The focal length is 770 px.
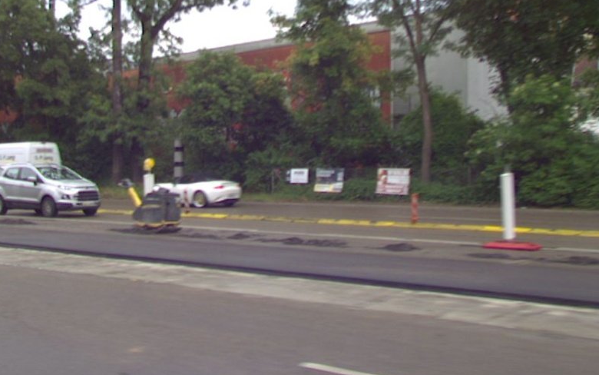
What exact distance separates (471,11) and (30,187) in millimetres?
15521

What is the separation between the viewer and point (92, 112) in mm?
38382

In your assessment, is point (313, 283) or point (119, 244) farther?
point (119, 244)

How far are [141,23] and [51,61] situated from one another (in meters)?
4.67

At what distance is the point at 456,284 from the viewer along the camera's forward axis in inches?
376

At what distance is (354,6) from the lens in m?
29.5

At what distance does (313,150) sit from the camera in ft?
101

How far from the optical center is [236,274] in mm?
10983

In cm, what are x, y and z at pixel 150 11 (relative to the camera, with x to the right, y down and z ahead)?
(-707, -805, 3533)

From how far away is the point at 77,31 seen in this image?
35.5 meters

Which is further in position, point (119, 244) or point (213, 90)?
point (213, 90)

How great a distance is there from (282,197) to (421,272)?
18219 mm

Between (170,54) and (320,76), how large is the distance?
11733mm

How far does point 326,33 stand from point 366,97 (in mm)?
2724

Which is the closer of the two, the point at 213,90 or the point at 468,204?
the point at 468,204

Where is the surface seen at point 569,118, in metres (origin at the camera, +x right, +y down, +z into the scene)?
(7.50, -1.90, 22.61)

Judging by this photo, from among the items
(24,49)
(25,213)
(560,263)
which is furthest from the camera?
(24,49)

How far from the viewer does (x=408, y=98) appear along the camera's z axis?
29.3 metres

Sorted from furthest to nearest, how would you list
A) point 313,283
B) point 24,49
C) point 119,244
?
point 24,49
point 119,244
point 313,283

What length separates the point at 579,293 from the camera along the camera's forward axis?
8913 millimetres

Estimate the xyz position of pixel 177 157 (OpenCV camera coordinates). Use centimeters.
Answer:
(-565, -136, 3480)

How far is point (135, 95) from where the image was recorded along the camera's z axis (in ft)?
111

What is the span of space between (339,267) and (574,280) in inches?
121
